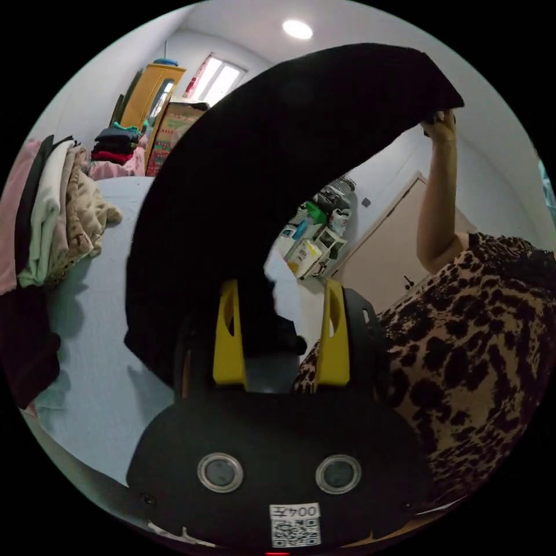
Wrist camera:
How far into the scene is pixel (395,193), counting from the camera? Answer: It's about 2.19 m away.
Pixel (302,249) and pixel (354,266): distance? Answer: Estimated: 1.10 m.
From this vantage point, how far off is pixel (386,169)? Answer: Close to 2.13 m.
I'd like the distance from the camera to pixel (354,266). Answer: It's 3.00 m away.
